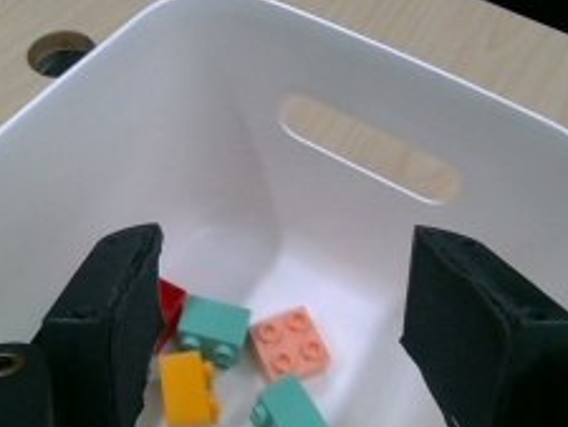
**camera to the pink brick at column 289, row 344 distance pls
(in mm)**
Somewhere near 267 millimetres.

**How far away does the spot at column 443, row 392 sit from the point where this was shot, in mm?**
Approximately 92 millimetres.

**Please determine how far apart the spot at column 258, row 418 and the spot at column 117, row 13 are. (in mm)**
They're about 326 millimetres apart.

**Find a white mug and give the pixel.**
This image doesn't seem to have a white mug in it.

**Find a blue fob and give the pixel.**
The camera can't see the blue fob from here.

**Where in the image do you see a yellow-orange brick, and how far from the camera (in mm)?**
column 190, row 390, 234 millimetres

